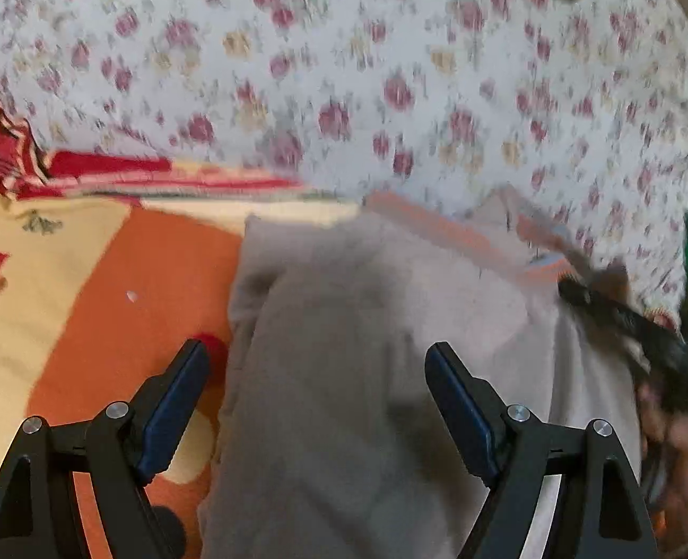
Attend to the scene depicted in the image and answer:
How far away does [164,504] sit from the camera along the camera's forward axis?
4.25 inches

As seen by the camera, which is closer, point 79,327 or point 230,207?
point 79,327

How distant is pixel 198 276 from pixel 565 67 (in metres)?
0.407

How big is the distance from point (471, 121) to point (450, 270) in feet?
0.508

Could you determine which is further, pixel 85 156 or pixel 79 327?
pixel 85 156

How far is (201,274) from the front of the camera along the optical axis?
19.9 cm

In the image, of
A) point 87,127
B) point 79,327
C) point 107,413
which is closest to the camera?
point 107,413

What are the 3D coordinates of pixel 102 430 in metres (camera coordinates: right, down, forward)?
(-0.058, 0.039, 0.058)

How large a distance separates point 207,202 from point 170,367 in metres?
0.180

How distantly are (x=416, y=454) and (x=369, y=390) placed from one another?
0.032 m

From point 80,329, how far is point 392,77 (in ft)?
0.946

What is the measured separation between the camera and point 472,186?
0.272m

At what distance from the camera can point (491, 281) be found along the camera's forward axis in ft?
0.655

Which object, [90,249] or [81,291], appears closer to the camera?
[81,291]

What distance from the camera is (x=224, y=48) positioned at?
204mm

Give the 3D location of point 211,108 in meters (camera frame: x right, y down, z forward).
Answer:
(-0.106, -0.138, 0.223)

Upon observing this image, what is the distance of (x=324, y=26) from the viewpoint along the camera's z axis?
8.18 inches

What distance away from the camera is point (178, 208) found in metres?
0.227

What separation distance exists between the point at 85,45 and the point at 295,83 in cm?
21.9

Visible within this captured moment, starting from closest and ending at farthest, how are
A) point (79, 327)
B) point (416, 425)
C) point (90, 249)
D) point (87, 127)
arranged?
point (416, 425)
point (79, 327)
point (90, 249)
point (87, 127)

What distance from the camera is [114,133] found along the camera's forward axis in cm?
22.0

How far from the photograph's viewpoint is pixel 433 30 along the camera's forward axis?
216mm

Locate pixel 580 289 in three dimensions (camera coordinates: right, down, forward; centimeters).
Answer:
(19.8, 1.1, 22.2)
